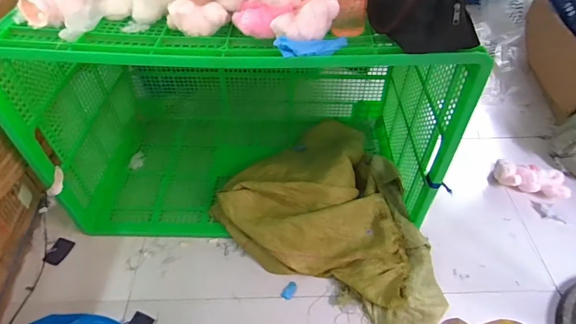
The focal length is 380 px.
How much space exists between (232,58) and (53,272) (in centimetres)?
88.7

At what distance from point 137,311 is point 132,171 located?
50.3 centimetres

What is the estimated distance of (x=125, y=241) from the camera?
120.4cm

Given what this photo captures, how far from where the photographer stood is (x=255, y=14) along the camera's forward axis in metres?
0.743

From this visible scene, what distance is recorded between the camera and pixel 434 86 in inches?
37.73

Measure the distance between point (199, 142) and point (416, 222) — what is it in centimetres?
81.7

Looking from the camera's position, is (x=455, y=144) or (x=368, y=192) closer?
(x=455, y=144)

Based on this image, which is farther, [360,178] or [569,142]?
[569,142]

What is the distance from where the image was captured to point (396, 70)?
1.295 meters

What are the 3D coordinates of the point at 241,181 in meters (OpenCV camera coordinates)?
(-0.142, 0.057, 1.154)

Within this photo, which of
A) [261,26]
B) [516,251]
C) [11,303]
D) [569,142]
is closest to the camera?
[261,26]

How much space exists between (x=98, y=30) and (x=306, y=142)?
0.722 m

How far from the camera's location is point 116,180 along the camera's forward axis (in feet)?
4.362

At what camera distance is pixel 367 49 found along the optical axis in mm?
732

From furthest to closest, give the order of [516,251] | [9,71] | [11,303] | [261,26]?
[516,251], [11,303], [9,71], [261,26]

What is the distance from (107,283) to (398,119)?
104.6cm

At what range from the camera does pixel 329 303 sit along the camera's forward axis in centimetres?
107.1

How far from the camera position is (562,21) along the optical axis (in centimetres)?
160.9

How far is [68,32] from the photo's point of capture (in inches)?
28.18

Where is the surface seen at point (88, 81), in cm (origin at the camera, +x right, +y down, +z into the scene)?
(-61.6, -25.0, 116.3)

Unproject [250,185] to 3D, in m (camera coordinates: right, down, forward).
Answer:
(-0.112, 0.070, 1.141)

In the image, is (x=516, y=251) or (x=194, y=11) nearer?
(x=194, y=11)

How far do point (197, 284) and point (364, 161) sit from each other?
2.129 ft
